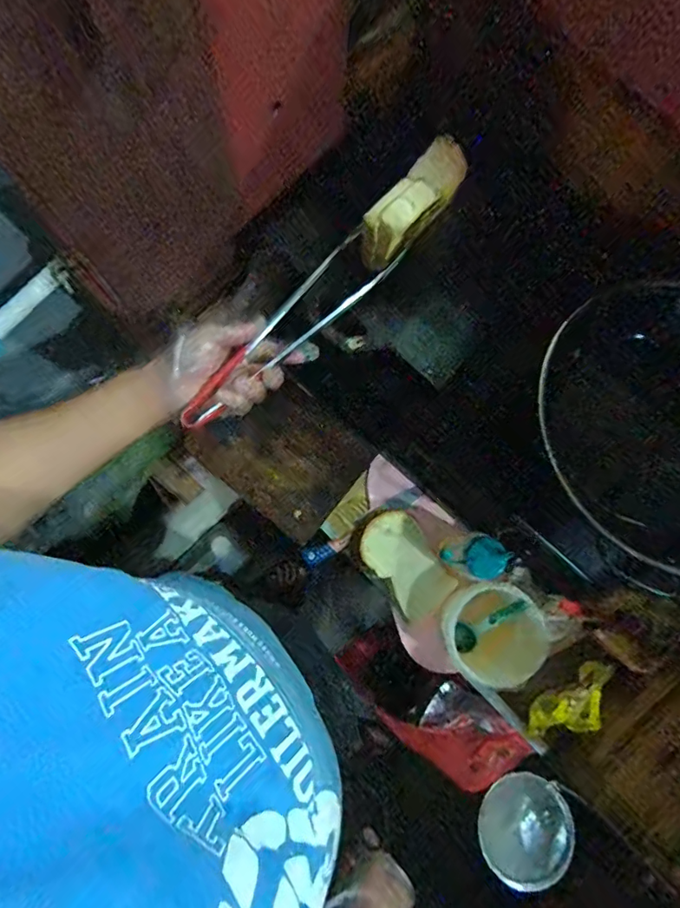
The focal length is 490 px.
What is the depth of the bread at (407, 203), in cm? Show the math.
Edges: (462, 150), (362, 258)
Physical span ~ 16.4 cm
Span in the image = sqrt((462 - 362)**2 + (258 - 150)**2) = 147 px
Depth = focal length * physical span / span in the image = 490 * 16.4 / 147 = 54.7 cm
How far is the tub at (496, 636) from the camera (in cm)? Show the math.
Edges: (442, 636), (552, 637)
Physical span ~ 14.1 cm
Span in the image = sqrt((552 - 442)**2 + (637 - 636)**2) = 110 px
Depth = focal length * physical span / span in the image = 490 * 14.1 / 110 = 62.8 cm
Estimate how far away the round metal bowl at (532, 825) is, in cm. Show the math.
Edges: (526, 771), (526, 893)
Physical span ~ 14.2 cm
Span in the image = 893 - 771 = 122 px
Depth = focal length * physical span / span in the image = 490 * 14.2 / 122 = 57.0 cm
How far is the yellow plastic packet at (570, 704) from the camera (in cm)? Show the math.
Edges: (529, 734), (613, 665)
Physical span ~ 14.1 cm
Span in the image = sqrt((613 - 529)**2 + (734 - 665)**2) = 109 px
Depth = focal length * physical span / span in the image = 490 * 14.1 / 109 = 63.4 cm
